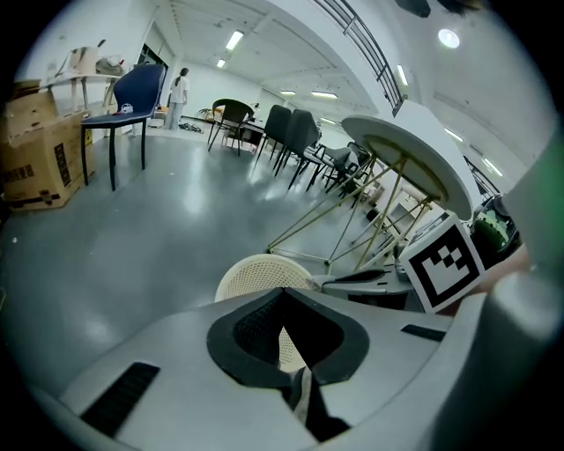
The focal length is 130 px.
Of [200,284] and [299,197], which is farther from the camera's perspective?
[299,197]

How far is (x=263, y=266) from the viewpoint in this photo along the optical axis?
1.270 feet

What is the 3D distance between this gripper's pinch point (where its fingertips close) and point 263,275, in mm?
316

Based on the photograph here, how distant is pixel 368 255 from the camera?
50.56 inches

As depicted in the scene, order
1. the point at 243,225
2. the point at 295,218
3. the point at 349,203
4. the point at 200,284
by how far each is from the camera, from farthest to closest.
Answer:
the point at 349,203, the point at 295,218, the point at 243,225, the point at 200,284

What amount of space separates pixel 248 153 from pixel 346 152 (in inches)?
65.31

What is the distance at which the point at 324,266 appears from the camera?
2.854 ft

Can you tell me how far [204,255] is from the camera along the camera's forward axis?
570mm

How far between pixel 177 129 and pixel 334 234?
4.898 metres

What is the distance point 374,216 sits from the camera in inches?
89.93

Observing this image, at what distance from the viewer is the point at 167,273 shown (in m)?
0.427

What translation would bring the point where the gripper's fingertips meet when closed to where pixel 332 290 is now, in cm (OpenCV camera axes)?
(6.5, 4.7, 6.7)

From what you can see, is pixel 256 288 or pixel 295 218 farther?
pixel 295 218

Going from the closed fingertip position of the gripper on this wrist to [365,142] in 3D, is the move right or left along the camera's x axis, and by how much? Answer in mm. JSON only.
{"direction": "right", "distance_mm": 289}

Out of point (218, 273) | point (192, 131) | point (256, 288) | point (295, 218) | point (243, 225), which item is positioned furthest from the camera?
point (192, 131)

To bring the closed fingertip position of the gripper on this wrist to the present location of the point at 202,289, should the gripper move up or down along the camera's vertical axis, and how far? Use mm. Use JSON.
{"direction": "down", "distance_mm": 218}

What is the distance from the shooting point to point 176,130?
2.793 meters

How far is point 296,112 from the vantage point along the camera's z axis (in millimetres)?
1198

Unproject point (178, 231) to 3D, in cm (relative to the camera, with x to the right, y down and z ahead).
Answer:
(-53.9, 4.9, 58.8)

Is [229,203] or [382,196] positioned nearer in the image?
[229,203]

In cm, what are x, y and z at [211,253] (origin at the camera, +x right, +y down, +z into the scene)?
(-34.2, 15.2, 59.3)

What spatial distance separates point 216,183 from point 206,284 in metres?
0.870

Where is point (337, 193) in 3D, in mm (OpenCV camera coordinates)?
(1126, -595, 2642)

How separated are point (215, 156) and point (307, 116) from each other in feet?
3.921

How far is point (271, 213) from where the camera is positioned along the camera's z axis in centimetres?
105.8

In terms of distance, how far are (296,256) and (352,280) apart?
2.131ft

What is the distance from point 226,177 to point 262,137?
1657 millimetres
